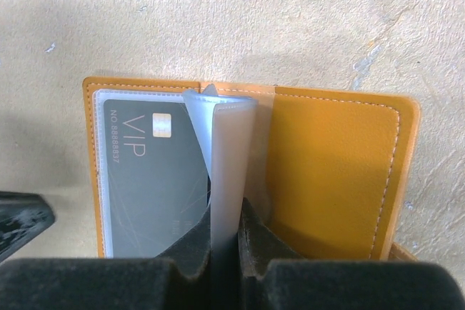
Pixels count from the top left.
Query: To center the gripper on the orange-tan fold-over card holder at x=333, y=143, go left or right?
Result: Right
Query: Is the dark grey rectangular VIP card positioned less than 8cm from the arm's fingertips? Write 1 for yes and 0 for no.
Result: 1
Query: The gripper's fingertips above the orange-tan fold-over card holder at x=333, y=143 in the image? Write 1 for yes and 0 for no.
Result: 0
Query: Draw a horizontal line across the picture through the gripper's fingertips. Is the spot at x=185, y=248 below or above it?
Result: Below
